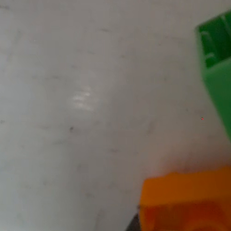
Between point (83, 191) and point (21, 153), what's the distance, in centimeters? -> 2.0 centimeters.
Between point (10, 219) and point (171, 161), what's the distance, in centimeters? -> 5.1 centimeters.
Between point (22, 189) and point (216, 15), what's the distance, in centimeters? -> 7.3 centimeters.
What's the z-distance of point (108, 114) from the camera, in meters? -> 0.091 meters.
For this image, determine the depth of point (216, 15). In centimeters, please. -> 7.3 centimeters.
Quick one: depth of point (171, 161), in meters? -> 0.095 meters.
